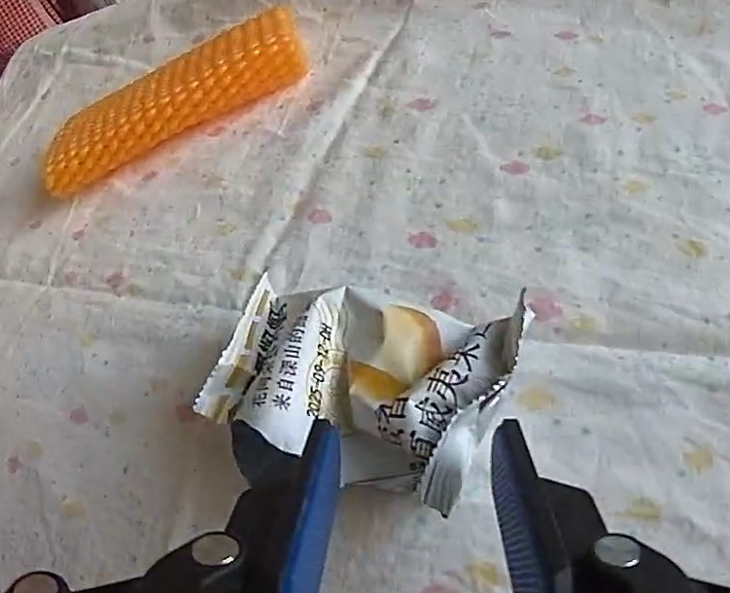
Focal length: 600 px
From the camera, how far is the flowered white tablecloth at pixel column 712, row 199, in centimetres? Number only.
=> 16.9
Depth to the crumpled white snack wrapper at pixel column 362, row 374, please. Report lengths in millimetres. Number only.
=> 149
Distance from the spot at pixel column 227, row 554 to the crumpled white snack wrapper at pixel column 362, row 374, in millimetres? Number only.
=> 77
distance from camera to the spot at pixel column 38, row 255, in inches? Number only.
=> 10.3
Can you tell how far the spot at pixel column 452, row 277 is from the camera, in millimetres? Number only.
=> 183
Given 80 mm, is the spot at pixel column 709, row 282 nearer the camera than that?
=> no
